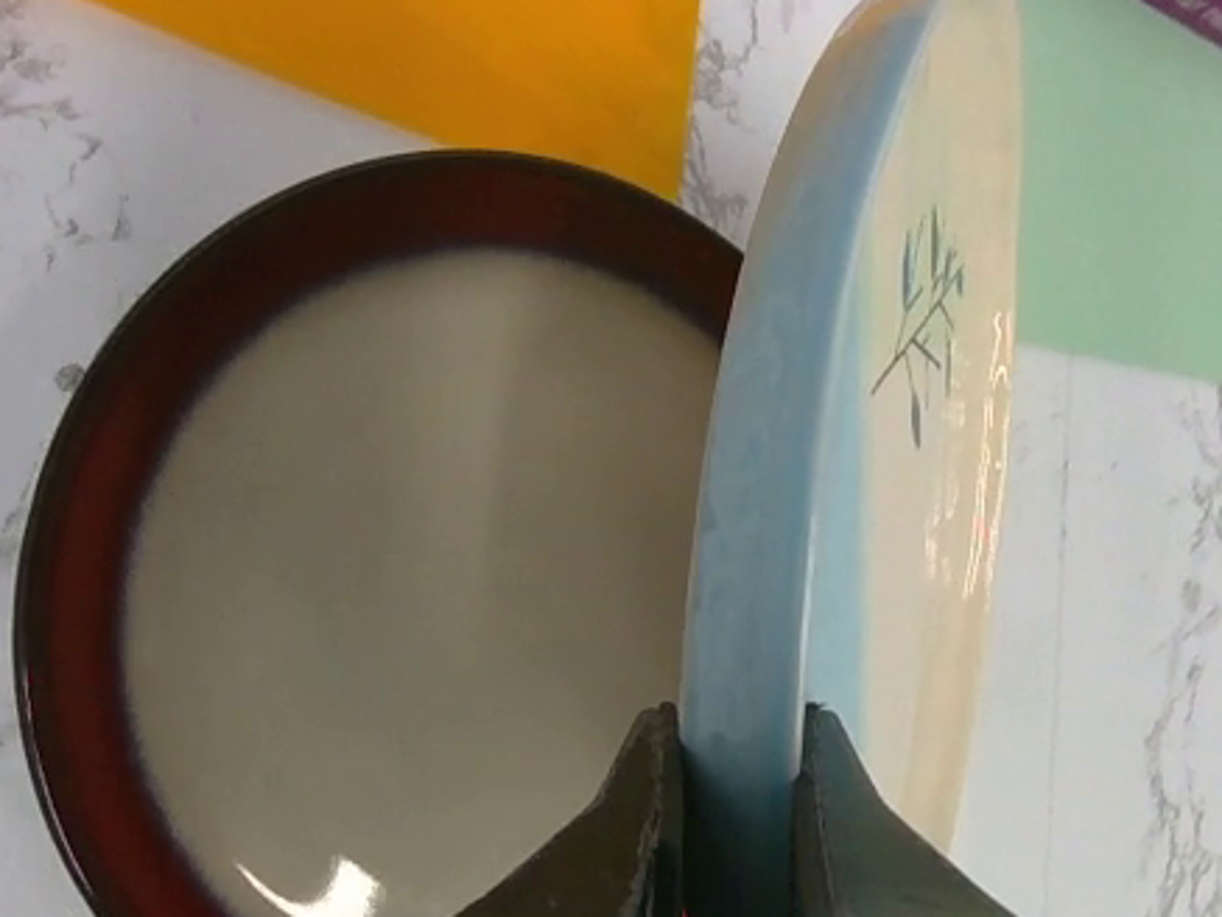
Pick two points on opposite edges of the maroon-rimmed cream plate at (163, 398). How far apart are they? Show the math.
True size: about 17.2 cm
Edge pixels: (28, 750), (688, 219)
Apparent size = sqrt((688 - 28)^2 + (750 - 219)^2) = 847 px
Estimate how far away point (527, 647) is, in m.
0.251
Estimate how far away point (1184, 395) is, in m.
0.432
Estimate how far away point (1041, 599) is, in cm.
37.7
